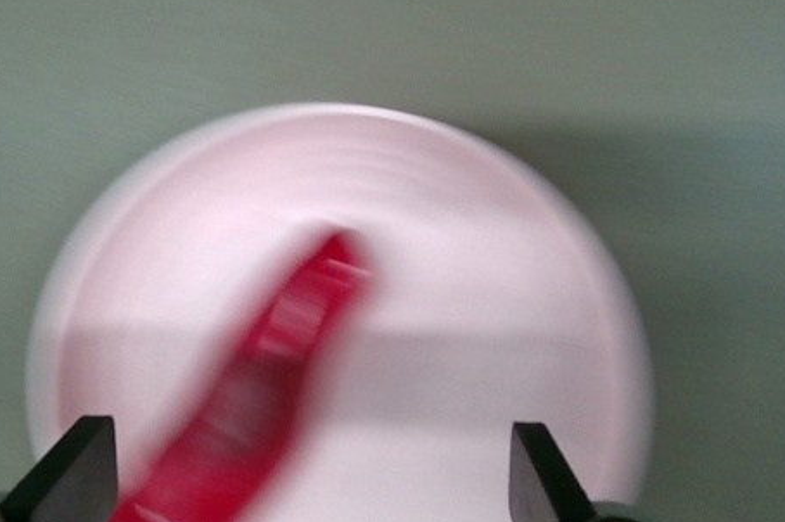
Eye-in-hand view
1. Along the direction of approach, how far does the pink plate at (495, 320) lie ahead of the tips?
Approximately 7.0 cm
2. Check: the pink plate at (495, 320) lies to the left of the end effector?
Nope
